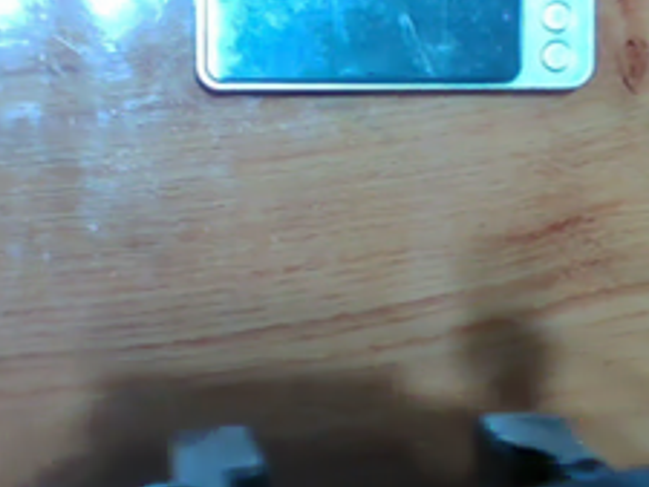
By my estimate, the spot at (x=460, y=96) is 43.7 cm from the camera.
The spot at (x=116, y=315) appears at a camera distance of 42.5 cm.
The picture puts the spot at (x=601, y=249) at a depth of 45.0 cm.
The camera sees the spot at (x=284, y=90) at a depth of 41.7 cm.
